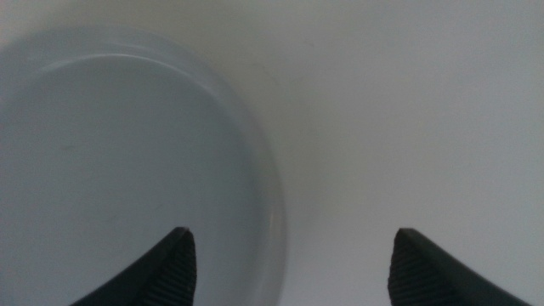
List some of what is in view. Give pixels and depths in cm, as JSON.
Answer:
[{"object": "grey-blue bowl", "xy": [111, 161], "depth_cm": 19.4}]

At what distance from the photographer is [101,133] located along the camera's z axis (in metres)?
0.196

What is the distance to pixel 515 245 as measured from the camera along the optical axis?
0.563 ft

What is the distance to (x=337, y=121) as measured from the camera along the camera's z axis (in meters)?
0.183

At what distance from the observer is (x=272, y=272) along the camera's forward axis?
18.3cm

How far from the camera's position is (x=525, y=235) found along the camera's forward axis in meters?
0.171

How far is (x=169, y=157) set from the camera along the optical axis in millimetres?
191

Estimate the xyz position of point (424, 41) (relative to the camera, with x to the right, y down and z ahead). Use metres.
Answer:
(0.074, -0.053, 0.180)

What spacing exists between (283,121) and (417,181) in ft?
0.224

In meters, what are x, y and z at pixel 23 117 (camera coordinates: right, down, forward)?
(-0.127, -0.019, 0.202)

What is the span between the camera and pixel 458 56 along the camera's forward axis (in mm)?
178

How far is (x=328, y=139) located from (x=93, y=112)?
0.393 ft

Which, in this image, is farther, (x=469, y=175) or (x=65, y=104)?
(x=65, y=104)

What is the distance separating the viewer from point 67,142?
0.198 metres

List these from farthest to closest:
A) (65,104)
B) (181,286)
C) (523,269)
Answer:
(65,104), (523,269), (181,286)

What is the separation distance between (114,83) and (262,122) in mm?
79

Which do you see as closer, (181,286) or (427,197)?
(181,286)

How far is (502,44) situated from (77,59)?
0.677 feet
